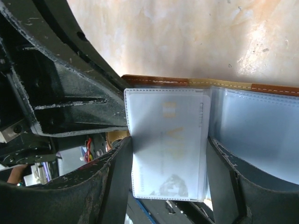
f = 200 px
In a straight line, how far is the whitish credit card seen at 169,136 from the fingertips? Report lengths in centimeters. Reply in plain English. The whitish credit card seen at 169,136 lies roughly 1 cm from the fingertips.
